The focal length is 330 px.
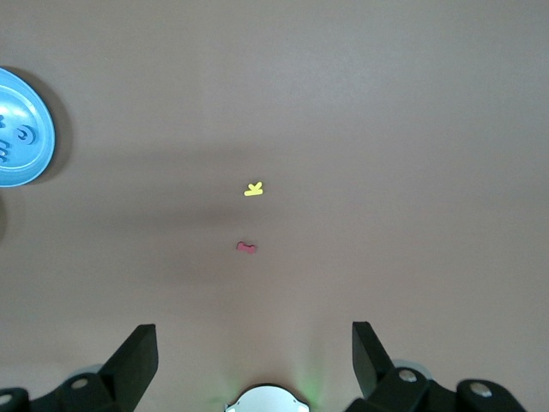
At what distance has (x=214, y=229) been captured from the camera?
2.060 ft

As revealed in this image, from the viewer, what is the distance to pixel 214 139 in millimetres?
580

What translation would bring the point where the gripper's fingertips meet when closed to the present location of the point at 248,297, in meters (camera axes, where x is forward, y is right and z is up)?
(0.507, -0.046, -0.122)

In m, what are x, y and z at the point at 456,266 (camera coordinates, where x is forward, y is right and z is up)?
(0.660, 0.361, -0.118)

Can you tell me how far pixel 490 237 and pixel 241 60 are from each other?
0.571 m

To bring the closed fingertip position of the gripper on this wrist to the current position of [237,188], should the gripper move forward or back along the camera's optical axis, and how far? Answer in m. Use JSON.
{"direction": "forward", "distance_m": 0.442}

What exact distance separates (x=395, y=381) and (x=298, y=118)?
51.6 cm

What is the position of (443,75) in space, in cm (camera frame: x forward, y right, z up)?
(55.6, 28.2, 22.4)

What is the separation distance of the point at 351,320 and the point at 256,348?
0.690 ft

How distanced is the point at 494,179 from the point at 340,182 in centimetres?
28.9

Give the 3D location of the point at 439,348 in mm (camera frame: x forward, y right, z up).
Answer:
(717, 356, -306)

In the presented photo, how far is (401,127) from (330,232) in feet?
0.745

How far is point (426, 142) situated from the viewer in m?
0.588

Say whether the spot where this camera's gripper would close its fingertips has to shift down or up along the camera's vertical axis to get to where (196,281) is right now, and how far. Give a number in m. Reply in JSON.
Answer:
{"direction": "down", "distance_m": 0.088}

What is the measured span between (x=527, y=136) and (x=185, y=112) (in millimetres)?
607

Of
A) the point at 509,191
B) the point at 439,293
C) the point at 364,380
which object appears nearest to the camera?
the point at 364,380

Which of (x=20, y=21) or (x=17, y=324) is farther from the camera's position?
(x=17, y=324)

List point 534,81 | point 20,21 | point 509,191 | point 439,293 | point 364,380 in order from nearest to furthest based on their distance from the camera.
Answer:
point 364,380 < point 20,21 < point 534,81 < point 509,191 < point 439,293

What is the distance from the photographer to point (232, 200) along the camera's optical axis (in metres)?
0.612

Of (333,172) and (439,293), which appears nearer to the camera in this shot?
(333,172)

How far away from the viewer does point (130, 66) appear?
0.544 meters

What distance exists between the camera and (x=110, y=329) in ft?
2.251

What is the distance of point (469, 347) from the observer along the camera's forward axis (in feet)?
2.352

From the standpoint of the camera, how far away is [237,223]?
2.051 ft

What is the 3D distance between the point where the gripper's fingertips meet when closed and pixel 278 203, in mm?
457

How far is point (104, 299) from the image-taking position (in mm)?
666

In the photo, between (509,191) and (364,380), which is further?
(509,191)
